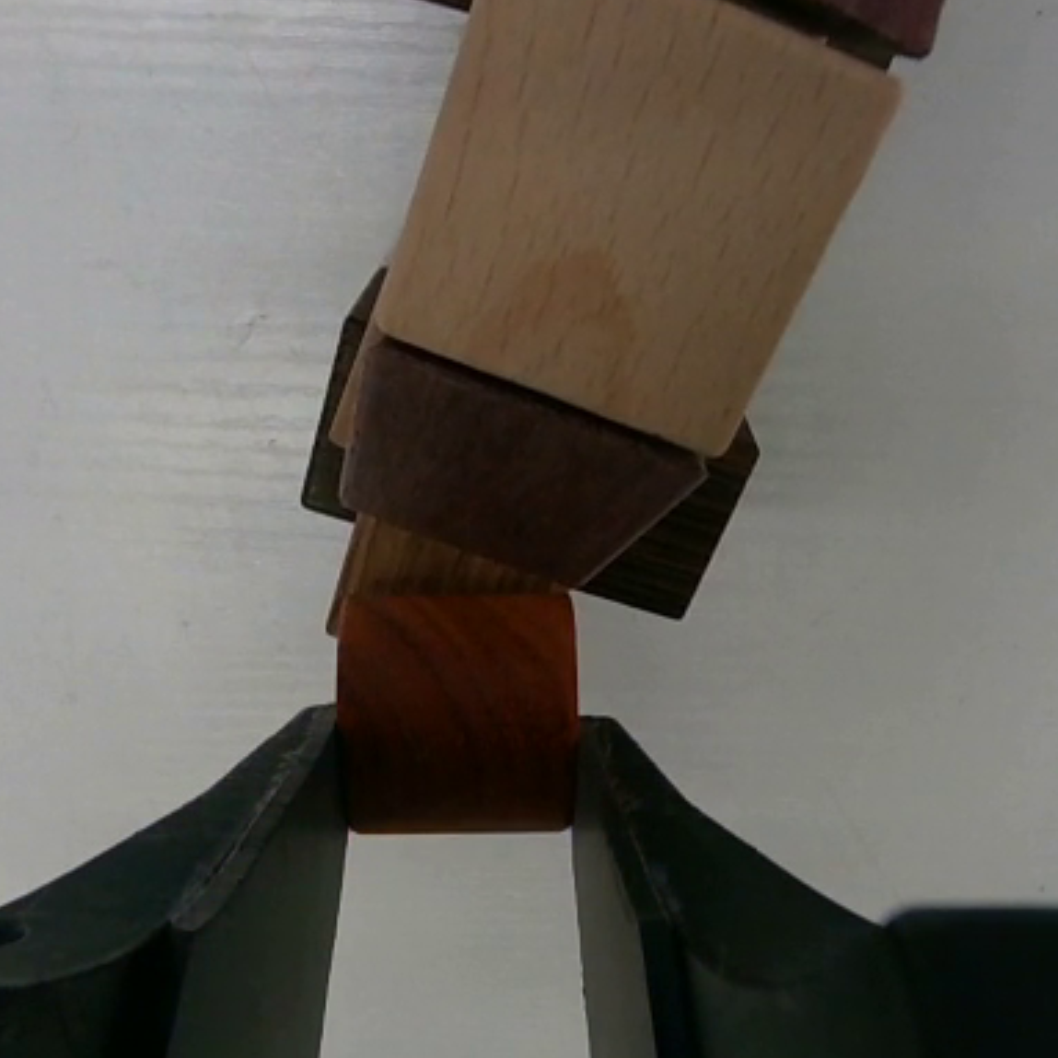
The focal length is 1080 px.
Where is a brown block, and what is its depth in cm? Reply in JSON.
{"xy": [454, 686], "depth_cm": 14.0}
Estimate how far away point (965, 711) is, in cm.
20.4
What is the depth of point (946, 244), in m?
0.162
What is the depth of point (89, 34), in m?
0.154
